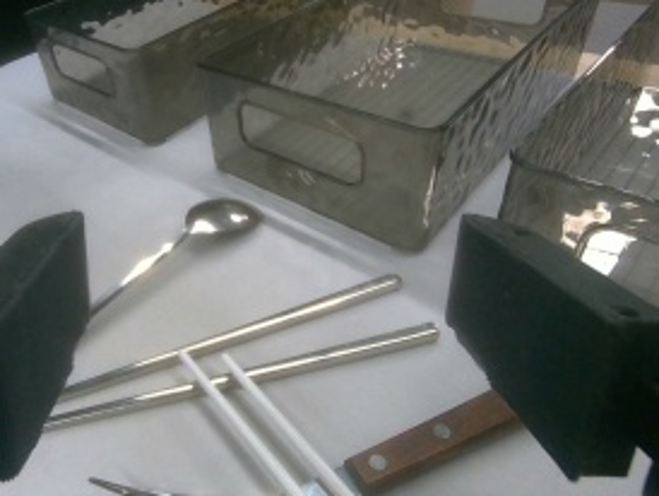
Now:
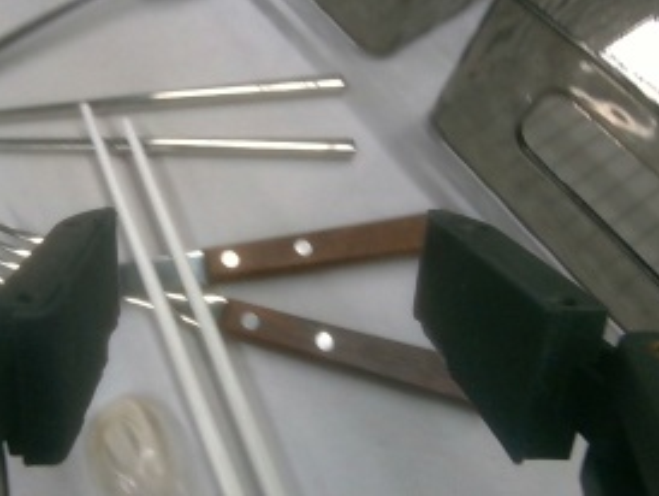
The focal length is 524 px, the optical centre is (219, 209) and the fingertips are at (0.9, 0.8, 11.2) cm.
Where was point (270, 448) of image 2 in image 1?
out of view
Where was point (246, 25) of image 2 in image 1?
[293, 255]
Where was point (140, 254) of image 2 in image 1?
[289, 482]
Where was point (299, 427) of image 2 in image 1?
out of view
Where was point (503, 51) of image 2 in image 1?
[536, 210]
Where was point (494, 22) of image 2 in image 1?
[517, 192]
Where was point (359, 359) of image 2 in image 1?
out of view
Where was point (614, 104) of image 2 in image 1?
[655, 221]
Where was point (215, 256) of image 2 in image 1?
[361, 464]
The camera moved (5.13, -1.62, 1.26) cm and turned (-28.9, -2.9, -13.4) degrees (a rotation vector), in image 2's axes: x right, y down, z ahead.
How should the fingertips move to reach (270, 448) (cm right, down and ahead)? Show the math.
In image 1: out of view, so can't triangulate
Estimated depth ≈ 17.7 cm
Right of the camera = (x - centre x) * depth / focal length = (270 - 219) * 17.7 / 524 = 1.7 cm
Down from the camera = (y - centre y) * depth / focal length = (448 - 209) * 17.7 / 524 = 8.1 cm
Offset = (right, down, depth) - fingertips = (1.7, 8.1, 17.7) - (0.9, 0.8, 11.2) = (0.8, 7.3, 6.5) cm
Between the fingers? no
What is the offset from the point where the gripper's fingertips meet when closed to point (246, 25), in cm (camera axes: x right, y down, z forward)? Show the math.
In image 1: (293, 255)
Lens distortion: small
Corrected for the turn = (293, 255) rotated by (28.9, 2.9, 13.4) degrees = (347, 1)
Disparity in x = 347 - 246 = 101 px
Pixels from centre = 347 - 219 = 128 px
Depth = (focal length * move right - pixels from centre * move ahead) / disparity = (524 * 5.13 - 128 * 1.26) / 101 = (2688.12 - 161.28) / 101 = 2526.84 / 101 = 25.0 cm
Right of the camera = (x - centre x) * depth / focal length = (246 - 219) * 25.0 / 524 = 1.3 cm
Down from the camera = (y - centre y) * depth / focal length = (25 - 209) * 25.0 / 524 = -8.8 cm
Offset = (right, down, depth) - fingertips = (1.3, -8.8, 25.0) - (0.9, 0.8, 11.2) = (0.4, -9.6, 13.8) cm
Between the fingers? no
